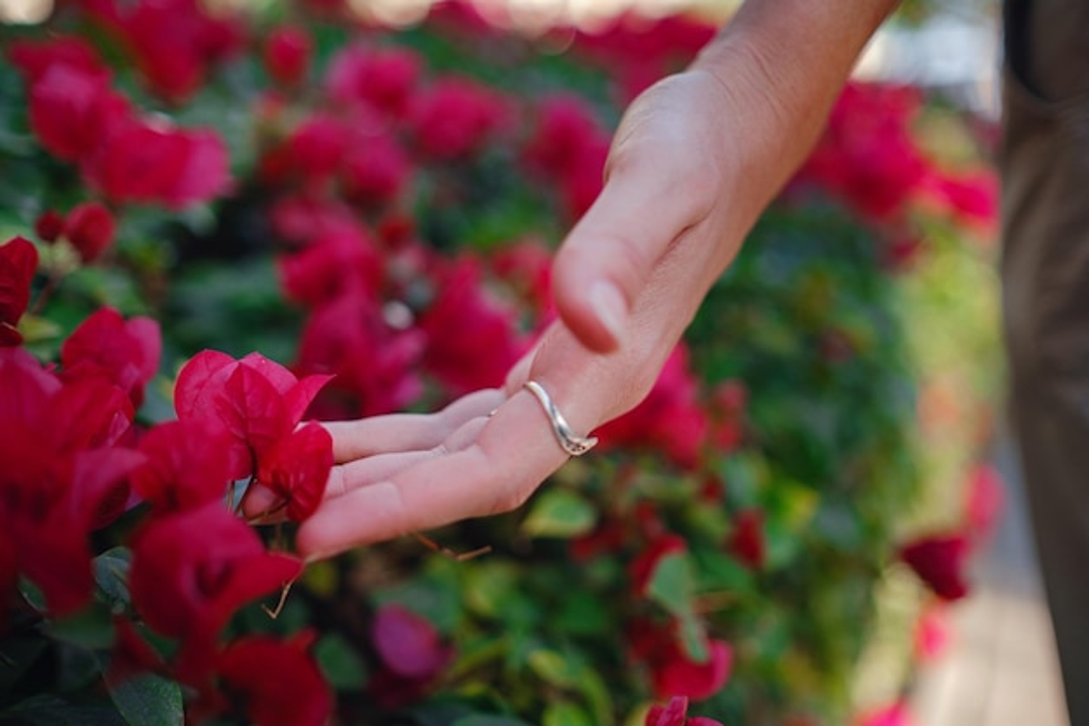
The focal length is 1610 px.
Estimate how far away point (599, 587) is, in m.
0.518
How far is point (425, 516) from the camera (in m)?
0.345
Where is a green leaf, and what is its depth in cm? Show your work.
Pixel: (559, 516)
Endpoints: (522, 523), (595, 510)
Apparent span = √((595 - 522)² + (523 - 510)²) = 74 px
Actual span ≈ 2.3 cm
Depth = focal length · actual span / apparent span = 1610 · 2.3 / 74 = 50.0 cm
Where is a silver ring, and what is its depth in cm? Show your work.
Pixel: (561, 423)
Endpoints: (527, 382), (583, 453)
Apparent span = √((583 - 527)² + (453 - 382)²) = 90 px
Actual span ≈ 2.1 cm
Depth = focal length · actual span / apparent span = 1610 · 2.1 / 90 = 37.6 cm
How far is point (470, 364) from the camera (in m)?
0.508
